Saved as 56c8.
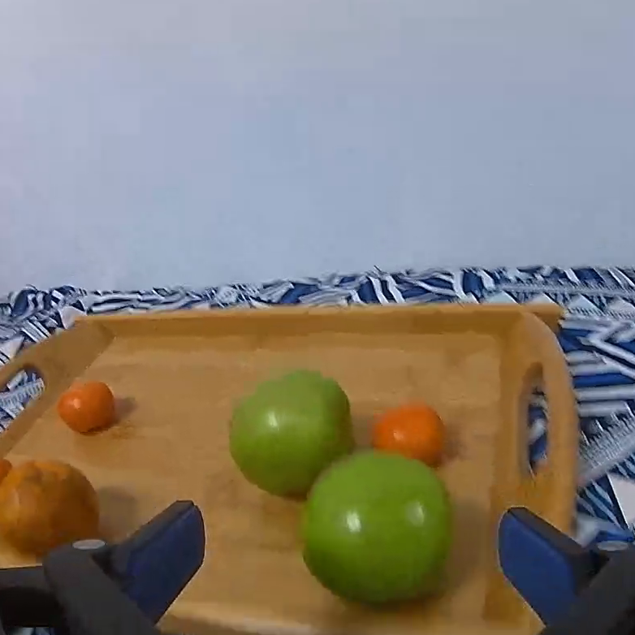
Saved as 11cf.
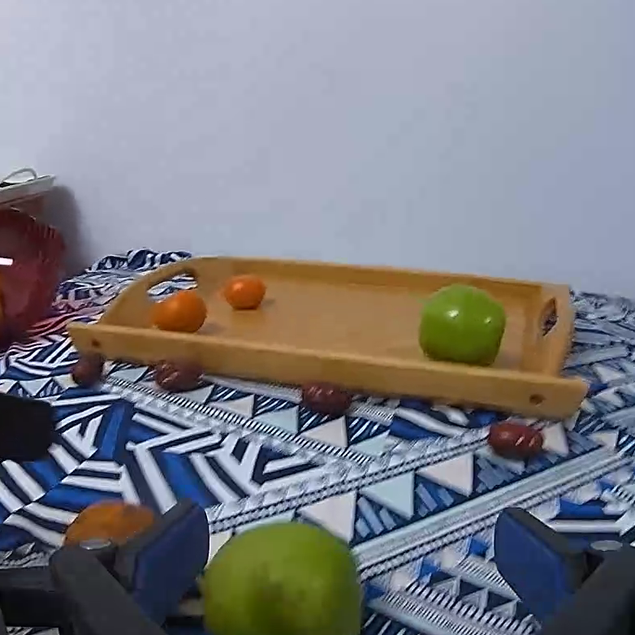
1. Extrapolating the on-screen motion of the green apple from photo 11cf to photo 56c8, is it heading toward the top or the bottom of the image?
the bottom
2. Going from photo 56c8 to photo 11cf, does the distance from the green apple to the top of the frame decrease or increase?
decrease
